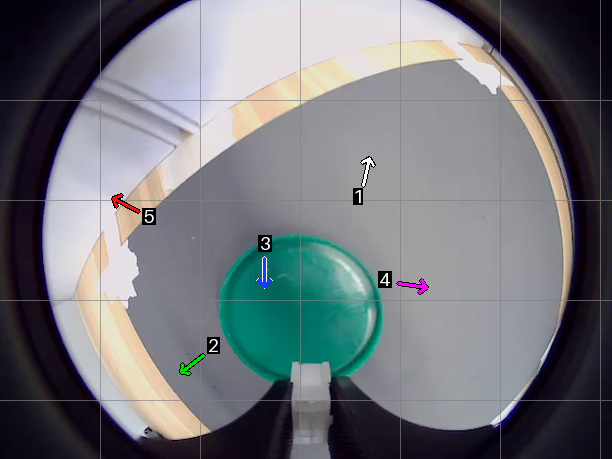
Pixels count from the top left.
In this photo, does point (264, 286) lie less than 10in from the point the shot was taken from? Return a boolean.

True

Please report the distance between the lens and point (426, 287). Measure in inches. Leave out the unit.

5.1

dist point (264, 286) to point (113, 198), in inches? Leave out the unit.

5.5

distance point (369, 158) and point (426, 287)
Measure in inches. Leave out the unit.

2.9

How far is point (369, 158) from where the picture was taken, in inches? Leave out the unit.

5.3

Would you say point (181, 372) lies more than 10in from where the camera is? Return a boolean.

False

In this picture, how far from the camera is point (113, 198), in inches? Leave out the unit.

5.7

